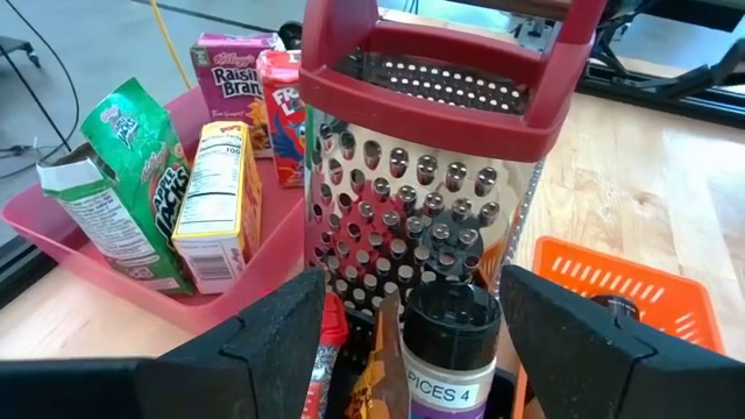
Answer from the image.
Query: Which direction, left or right, aligns the end effector with the dark spice bottle at (448, 348)? Reply in plain English.
Result: Measured against the claw, the dark spice bottle at (448, 348) lies right.
Query: Is the gripper going to be short of the dark spice bottle at (448, 348) even after moving 0.06 m in the direction it points? (yes/no)
Result: no
Query: Should the arm shift up or down, in the image from its camera, to be aimed at the dark spice bottle at (448, 348)? Reply in plain English.
Result: As shown by the wrist cam, the gripper reaches the dark spice bottle at (448, 348) in aim by moving down.
